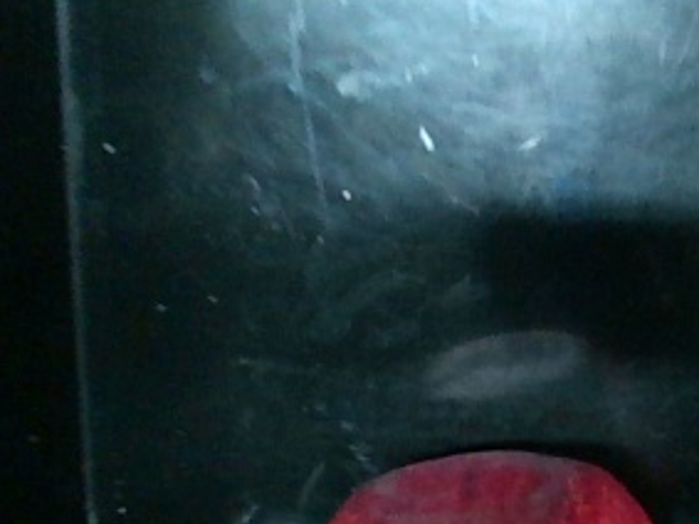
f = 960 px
The spot at pixel (70,166) — depth, in inches?
About 7.4 inches.

Distance of the spot at pixel (381,191) from the lens, in inches?
About 6.8 inches.

Give me the range from the camera to the spot at pixel (477,401). [inches]
About 7.0 inches.

Find the distance between the spot at pixel (579,243) and the camera. [inches]
About 6.6 inches.

Straight-line distance, the spot at pixel (601,352) to the spot at pixel (381,191), in inches?
About 1.9 inches.

Find the distance between the spot at pixel (601,352) and the camera. [inches]
About 6.7 inches.

Is the spot at pixel (673,255) in excess of 3 inches from the lens?
Yes.

